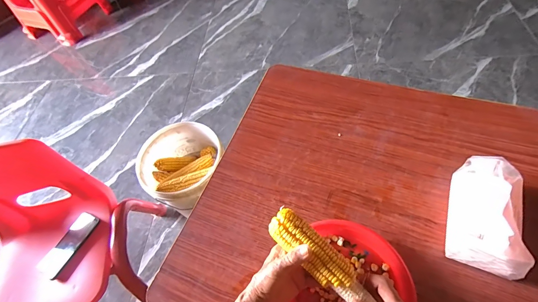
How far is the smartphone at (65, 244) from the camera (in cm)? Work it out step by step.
Edge pixels: (94, 215), (43, 274)
Real size parallel to the image plane ≈ 18.4 cm
Apparent size = √((94 − 43)² + (274 − 215)²) = 78 px
Focal length ≈ 290 px
Distance = focal length × real size / apparent size = 290 × 18.4 / 78 = 68.4 cm
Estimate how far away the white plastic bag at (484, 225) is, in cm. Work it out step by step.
Edge pixels: (495, 156), (495, 275)
Real size parallel to the image plane ≈ 18.3 cm
Apparent size = 275 − 156 = 119 px
Distance = focal length × real size / apparent size = 290 × 18.3 / 119 = 44.6 cm
